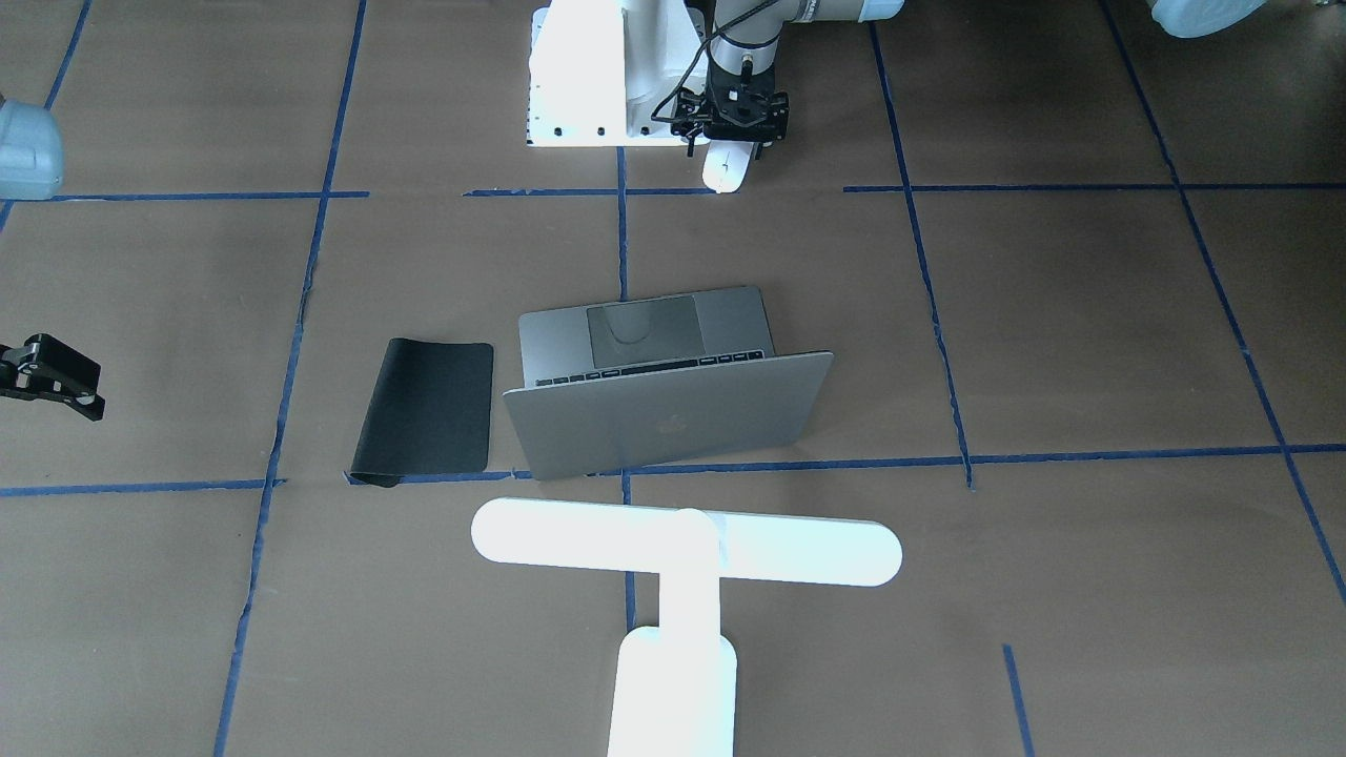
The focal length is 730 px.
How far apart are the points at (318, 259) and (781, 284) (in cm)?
59.7
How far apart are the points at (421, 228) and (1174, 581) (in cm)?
100.3
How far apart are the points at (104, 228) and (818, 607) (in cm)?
100.4
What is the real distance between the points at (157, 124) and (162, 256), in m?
0.223
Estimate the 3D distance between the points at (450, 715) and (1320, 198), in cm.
134.9
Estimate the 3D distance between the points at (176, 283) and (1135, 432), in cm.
119.9
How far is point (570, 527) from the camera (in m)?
0.466
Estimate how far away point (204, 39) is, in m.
1.074
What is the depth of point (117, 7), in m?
1.094
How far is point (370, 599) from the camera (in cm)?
76.8
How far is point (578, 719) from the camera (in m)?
0.727
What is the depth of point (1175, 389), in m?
0.913
